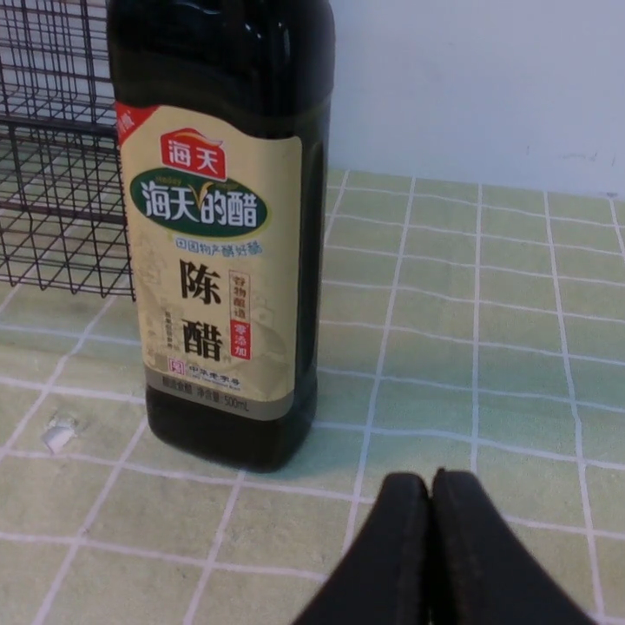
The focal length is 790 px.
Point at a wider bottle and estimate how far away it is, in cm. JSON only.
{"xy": [220, 62], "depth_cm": 23.4}
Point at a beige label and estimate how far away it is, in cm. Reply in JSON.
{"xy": [208, 176], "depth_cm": 25.8}
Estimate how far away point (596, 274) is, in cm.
50.4
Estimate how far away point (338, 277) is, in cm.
47.0
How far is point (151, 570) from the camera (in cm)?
29.5
